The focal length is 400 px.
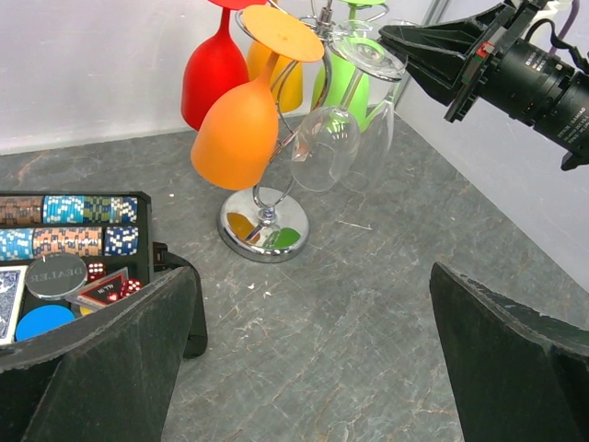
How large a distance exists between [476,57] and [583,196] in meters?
0.620

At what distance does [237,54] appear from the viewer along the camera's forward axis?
454 millimetres

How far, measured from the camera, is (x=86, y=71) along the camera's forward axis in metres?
0.620

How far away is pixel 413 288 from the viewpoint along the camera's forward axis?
637mm

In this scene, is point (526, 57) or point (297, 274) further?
point (297, 274)

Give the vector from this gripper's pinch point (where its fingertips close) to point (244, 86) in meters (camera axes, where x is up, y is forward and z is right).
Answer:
(0.148, 0.236, -0.055)

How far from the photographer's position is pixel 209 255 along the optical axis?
58.3 cm

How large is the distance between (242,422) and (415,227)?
46.2 centimetres

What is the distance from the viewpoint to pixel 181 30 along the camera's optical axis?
65.1 centimetres

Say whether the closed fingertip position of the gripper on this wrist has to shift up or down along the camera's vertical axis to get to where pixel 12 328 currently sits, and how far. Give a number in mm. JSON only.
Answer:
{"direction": "down", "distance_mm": 85}

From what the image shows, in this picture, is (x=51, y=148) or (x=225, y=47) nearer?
(x=225, y=47)

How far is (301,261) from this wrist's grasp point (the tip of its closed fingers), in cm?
47.0

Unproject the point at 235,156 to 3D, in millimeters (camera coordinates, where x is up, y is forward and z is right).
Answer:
(65, 402, -59)

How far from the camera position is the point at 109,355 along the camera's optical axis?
0.288 feet

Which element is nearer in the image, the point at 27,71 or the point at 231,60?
the point at 231,60

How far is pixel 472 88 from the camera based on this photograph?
321 mm

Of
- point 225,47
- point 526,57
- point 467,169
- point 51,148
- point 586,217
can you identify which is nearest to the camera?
point 526,57

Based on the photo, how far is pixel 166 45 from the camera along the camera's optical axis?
0.656m

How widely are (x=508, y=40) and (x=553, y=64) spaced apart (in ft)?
0.142

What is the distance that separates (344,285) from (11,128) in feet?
1.825

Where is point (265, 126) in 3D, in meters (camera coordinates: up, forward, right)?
(0.093, 0.396, -0.028)

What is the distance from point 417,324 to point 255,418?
27.8 cm

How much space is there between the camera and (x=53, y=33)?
565mm

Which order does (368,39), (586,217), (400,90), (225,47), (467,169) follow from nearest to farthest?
(368,39) < (225,47) < (586,217) < (467,169) < (400,90)

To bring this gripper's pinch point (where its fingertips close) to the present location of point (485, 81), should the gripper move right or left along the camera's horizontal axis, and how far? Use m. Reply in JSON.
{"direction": "right", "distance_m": 0.150}

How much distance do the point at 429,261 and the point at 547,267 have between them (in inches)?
11.06

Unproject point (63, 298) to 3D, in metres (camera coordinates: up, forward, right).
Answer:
(-0.082, 0.433, -0.242)
